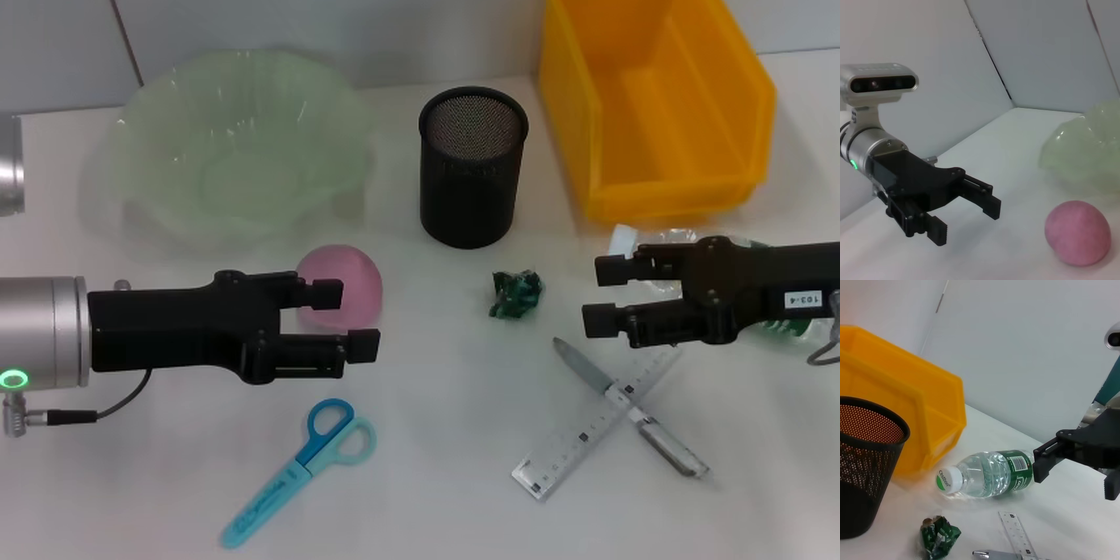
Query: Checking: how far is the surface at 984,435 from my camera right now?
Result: 27.5 inches
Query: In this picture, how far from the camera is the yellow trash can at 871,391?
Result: 15.9 inches
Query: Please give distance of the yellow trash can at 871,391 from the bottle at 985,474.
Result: 6.9 inches
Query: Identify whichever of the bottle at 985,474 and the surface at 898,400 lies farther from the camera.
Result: the bottle at 985,474
